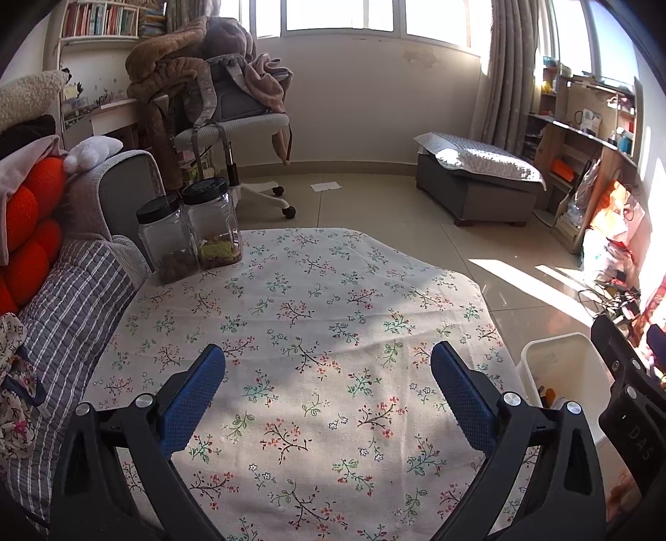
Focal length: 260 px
From the floral tablecloth near (316, 300) to the paper scrap near (326, 187) it is 124.0 centimetres.
The scene depth at the point at (230, 363) is 31.8 centimetres.
In camera coordinates, the grey ottoman near (475, 183) has a depth of 97.9 centimetres.
Comparing the point at (147, 423) and the point at (413, 216), the more distant object is the point at (413, 216).
In the real scene, the office chair near (233, 124) and the point at (413, 216) are separated by 91.6 centimetres, point to point.
